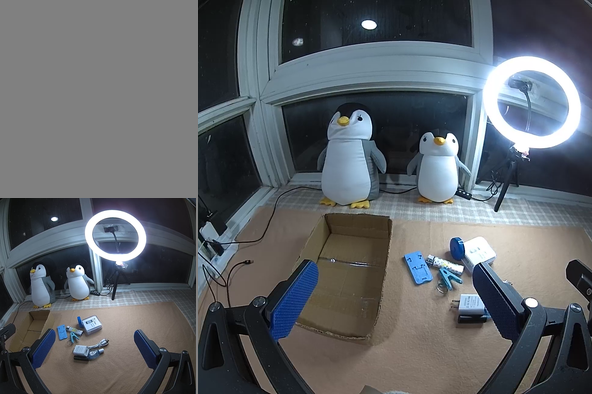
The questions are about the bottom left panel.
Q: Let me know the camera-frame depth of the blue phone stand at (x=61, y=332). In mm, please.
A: ~382 mm
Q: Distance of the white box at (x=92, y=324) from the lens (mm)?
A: ~375 mm
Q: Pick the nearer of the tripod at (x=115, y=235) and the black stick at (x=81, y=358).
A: the black stick
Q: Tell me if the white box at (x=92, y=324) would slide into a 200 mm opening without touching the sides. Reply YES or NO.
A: YES
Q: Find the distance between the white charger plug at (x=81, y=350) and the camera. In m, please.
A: ~0.282 m
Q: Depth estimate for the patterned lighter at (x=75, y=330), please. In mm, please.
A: ~377 mm
